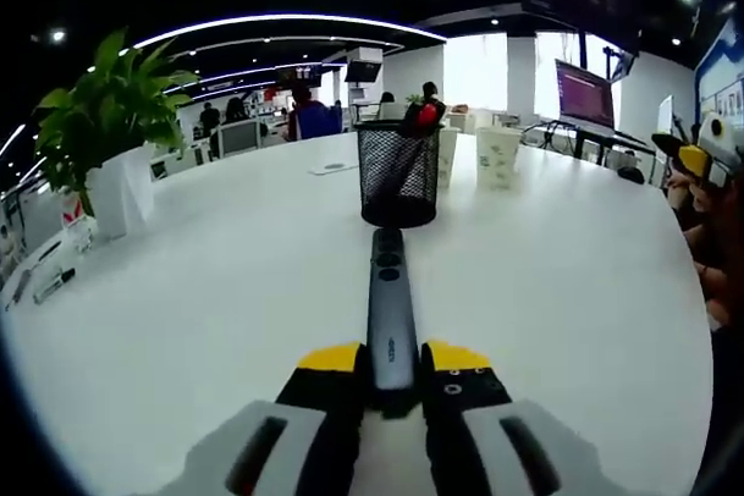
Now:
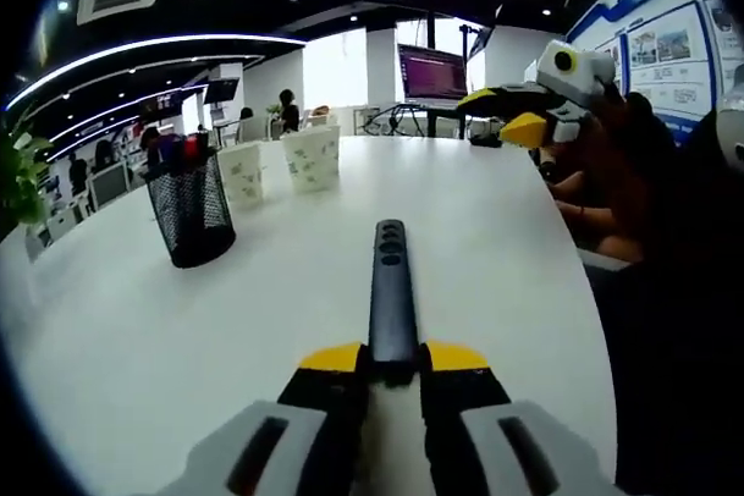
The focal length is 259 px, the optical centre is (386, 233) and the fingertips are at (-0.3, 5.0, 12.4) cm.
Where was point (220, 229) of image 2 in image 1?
[423, 199]
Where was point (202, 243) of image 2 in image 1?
[396, 208]
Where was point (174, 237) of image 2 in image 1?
[371, 194]
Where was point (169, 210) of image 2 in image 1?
[377, 167]
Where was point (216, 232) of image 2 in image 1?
[413, 202]
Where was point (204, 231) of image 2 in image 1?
[398, 198]
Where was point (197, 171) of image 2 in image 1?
[422, 139]
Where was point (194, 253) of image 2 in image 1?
[388, 215]
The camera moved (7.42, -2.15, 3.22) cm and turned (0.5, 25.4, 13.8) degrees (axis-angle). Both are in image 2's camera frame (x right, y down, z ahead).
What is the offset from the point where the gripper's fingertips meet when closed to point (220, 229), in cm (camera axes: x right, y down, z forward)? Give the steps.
Match in image 1: (423, 199)
Lens distortion: too large to triangulate
Depth: about 20.5 cm
Right of the camera: about -15.5 cm
Down from the camera: about -0.4 cm
Offset = (right, down, depth) - fingertips = (-15.5, -0.4, 20.5) - (-0.3, 5.0, 12.4) = (-15.2, -5.4, 8.1) cm
Would closing now pinch that exact spot? no
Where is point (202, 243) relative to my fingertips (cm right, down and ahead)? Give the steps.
Match in image 1: (396, 208)
Lens distortion: too large to triangulate
Depth: about 19.0 cm
Right of the camera: about -16.6 cm
Down from the camera: about 0.9 cm
Offset = (right, down, depth) - fingertips = (-16.6, 0.9, 19.0) - (-0.3, 5.0, 12.4) = (-16.3, -4.1, 6.6) cm
Would closing now pinch that exact spot? no
